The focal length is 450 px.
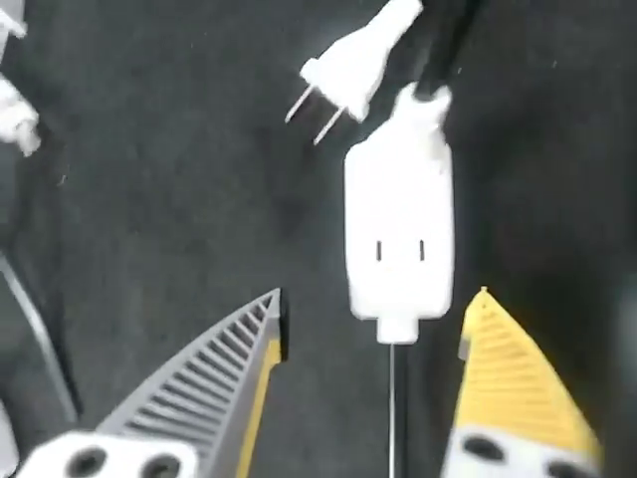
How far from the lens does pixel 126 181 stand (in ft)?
0.576

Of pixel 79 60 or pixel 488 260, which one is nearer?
pixel 488 260

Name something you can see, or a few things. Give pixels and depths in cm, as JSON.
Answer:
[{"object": "outlet socket", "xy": [398, 234], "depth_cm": 12.7}]

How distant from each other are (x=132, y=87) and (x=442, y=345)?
147mm

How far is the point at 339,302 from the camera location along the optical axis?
0.516 ft

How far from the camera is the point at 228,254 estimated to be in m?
0.167

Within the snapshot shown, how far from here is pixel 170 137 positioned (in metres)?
0.171

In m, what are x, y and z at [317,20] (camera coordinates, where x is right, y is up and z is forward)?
(0.003, 0.074, 0.159)

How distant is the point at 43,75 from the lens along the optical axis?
0.183m

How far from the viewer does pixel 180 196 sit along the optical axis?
0.171 m

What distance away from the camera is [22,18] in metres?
0.183

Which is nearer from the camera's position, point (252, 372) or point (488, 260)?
point (252, 372)

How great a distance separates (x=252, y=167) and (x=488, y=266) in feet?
0.287

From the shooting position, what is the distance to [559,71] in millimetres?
142

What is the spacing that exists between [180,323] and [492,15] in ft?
0.497

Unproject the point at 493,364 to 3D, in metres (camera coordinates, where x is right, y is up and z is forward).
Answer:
(0.041, -0.029, 0.100)

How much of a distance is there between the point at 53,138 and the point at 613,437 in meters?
0.225
